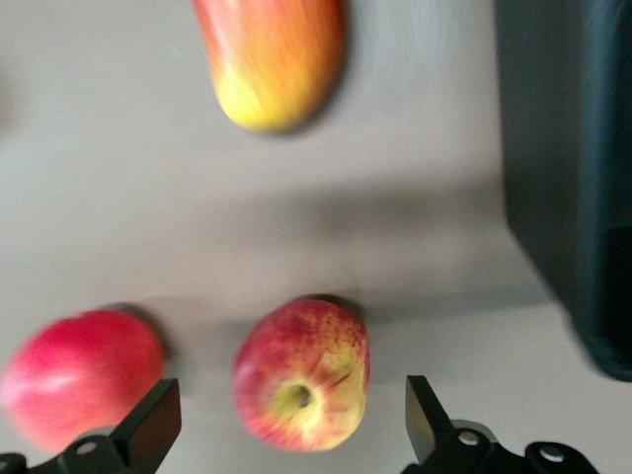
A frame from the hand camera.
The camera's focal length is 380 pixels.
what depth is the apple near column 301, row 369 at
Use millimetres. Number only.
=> 176
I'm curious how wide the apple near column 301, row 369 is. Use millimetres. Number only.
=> 67
